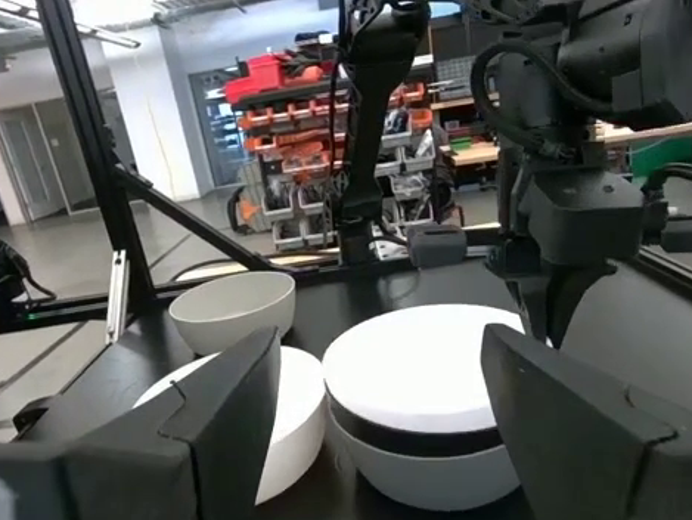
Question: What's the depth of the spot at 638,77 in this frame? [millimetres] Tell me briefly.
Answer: The z-distance from the camera to the spot at 638,77 is 229 millimetres.

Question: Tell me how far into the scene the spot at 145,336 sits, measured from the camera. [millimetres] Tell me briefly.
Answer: The estimated depth of the spot at 145,336 from the camera is 706 millimetres.

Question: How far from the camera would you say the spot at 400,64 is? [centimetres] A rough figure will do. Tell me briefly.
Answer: The camera sees the spot at 400,64 at a depth of 53 centimetres.

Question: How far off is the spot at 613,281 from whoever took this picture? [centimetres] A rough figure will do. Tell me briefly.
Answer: The depth of the spot at 613,281 is 63 centimetres.

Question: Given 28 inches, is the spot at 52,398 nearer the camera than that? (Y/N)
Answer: Y

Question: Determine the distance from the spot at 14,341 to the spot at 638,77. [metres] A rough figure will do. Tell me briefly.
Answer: The estimated distance from the spot at 638,77 to the spot at 14,341 is 4.01 metres.

